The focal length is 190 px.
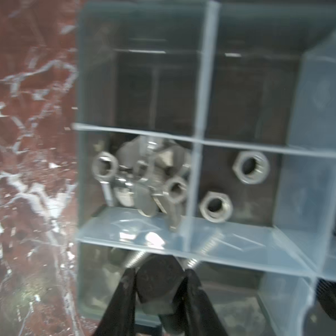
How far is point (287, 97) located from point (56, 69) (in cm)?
19.0

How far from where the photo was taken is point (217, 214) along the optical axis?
0.525 ft

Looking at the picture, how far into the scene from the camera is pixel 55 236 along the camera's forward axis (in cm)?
18.6

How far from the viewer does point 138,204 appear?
14.5 cm

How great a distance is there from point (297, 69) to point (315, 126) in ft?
0.16

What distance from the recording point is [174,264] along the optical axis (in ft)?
0.30

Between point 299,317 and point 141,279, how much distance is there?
10.5 centimetres

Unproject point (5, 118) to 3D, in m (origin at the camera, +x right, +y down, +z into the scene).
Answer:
(-0.154, -0.043, 0.170)

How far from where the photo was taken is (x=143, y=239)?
12.3 cm

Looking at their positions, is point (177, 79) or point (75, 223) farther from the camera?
point (75, 223)

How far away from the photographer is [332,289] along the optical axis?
157 mm

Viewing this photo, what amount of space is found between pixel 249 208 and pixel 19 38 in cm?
24.1

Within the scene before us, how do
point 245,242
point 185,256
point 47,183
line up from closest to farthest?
point 185,256 < point 245,242 < point 47,183

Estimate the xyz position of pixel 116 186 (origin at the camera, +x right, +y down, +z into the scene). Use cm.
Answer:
(-4.4, 1.5, 15.6)

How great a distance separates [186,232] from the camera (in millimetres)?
113

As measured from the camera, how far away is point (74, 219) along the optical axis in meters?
0.18

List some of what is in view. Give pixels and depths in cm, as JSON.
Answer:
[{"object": "silver hexagonal nuts", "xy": [251, 168], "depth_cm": 15.4}, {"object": "black hex-headed screw", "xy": [157, 291], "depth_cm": 8.0}]
